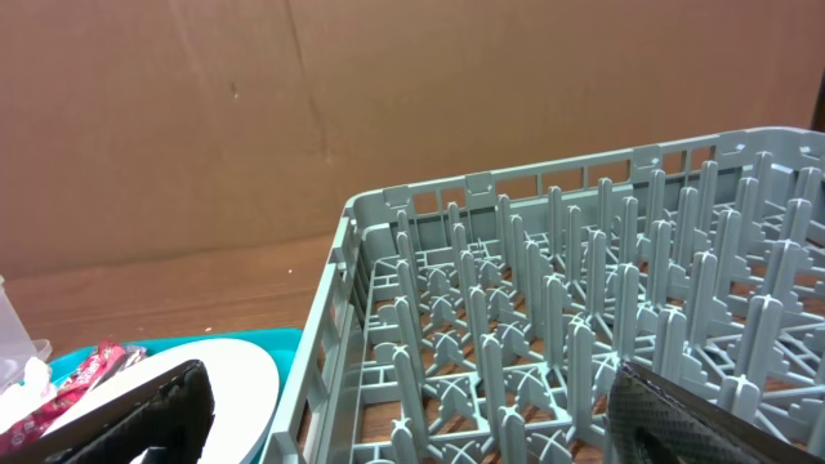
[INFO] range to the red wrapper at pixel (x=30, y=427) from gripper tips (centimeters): 40.5
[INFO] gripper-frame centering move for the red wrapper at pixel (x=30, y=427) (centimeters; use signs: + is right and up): (-30.4, -21.1)
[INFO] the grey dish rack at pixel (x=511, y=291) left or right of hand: right
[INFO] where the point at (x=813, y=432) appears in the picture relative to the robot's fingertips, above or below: below
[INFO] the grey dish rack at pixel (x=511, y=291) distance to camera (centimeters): 41.6
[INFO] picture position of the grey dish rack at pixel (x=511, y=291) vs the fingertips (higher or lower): higher
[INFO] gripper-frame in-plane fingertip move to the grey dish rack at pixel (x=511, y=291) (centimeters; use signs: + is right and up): (10.0, -15.7)
